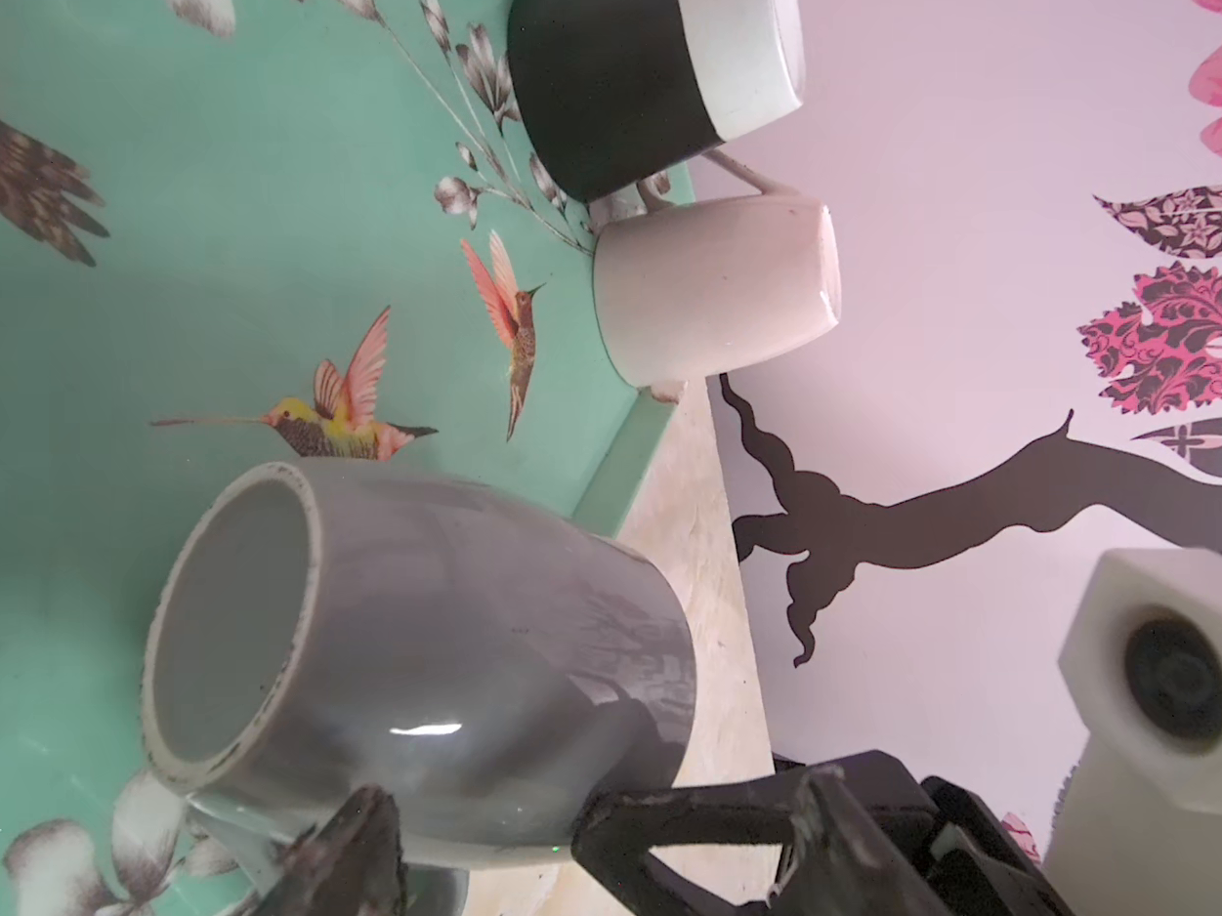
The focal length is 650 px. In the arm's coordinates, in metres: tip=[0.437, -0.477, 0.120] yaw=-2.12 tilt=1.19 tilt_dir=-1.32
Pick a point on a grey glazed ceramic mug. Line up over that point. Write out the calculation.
Grey glazed ceramic mug: pixel (400, 634)
Where the gripper would land: (429, 805)
Gap right in the image ~ -0.011 m
Gap up in the image ~ 0.025 m
Image right, in the arm's axes = (cos(yaw), sin(yaw)) = (cos(-2.12), sin(-2.12)) = (-0.522, -0.853)
Image up, in the arm's axes = (-sin(yaw), cos(yaw)) = (0.853, -0.522)
Move = gap right * image right + gap up * image up = -0.011 * (-0.522, -0.853) + 0.025 * (0.853, -0.522) = (0.027, -0.004) m
Target = tip + move = (0.437, -0.477) + (0.027, -0.004) = (0.464, -0.481) m
Distance to move = sqrt(0.027**2 + (-0.004)**2) = 0.027 m
Lined up before moving (within 0.02 m)? 0.027 >= 0.02, so no
